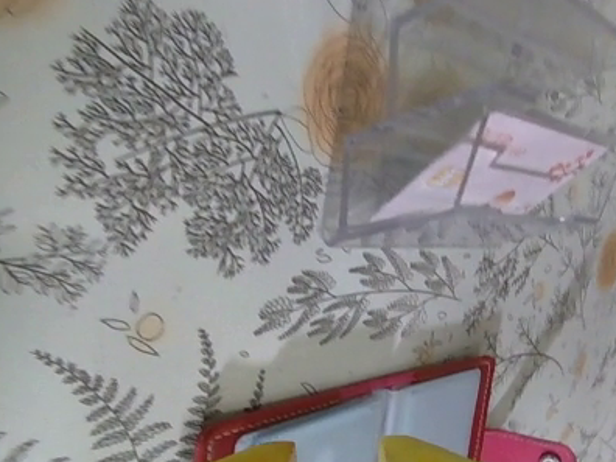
[INFO] sensor-to-point at (137,353) distance (cm): 15.4
[INFO] the point at (237,162) vs the point at (27,151) nearer: point at (27,151)
[INFO] the point at (237,162) / the point at (353,408) distance (cm): 9.6
[INFO] est. distance the point at (268,145) to the point at (137,353) (cm): 6.6
[INFO] estimated depth of the point at (539,91) (cm): 27.0
